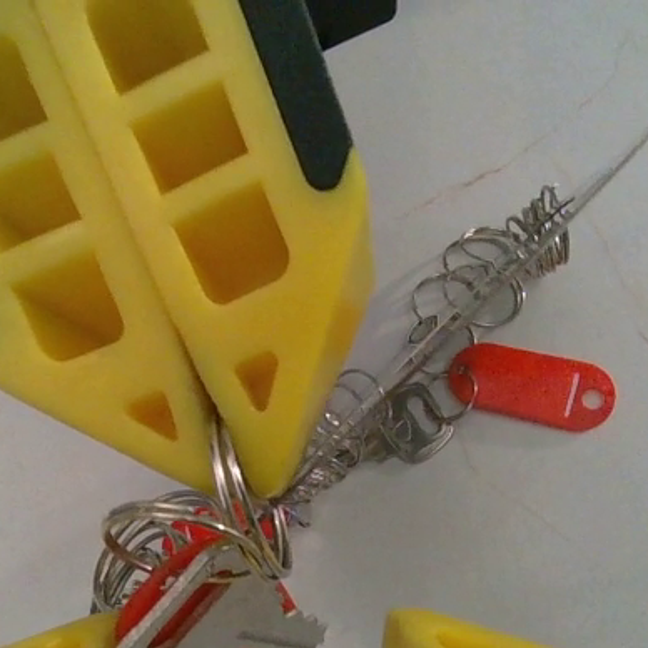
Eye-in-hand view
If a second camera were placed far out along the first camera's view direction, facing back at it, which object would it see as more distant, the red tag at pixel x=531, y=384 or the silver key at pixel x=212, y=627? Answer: the silver key
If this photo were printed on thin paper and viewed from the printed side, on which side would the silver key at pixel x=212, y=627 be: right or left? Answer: left
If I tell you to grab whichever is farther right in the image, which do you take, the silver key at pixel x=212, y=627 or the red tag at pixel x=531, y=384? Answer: the red tag
